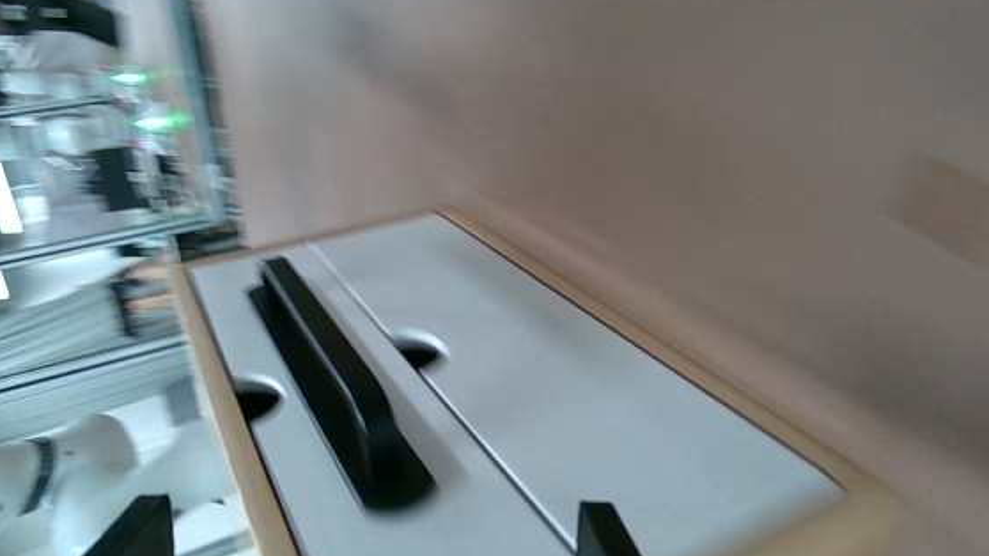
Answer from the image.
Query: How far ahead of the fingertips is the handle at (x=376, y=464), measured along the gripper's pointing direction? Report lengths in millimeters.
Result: 77
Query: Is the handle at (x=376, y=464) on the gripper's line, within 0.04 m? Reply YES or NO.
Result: YES
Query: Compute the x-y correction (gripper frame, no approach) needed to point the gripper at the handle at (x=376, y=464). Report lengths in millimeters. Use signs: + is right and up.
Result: -6, -20
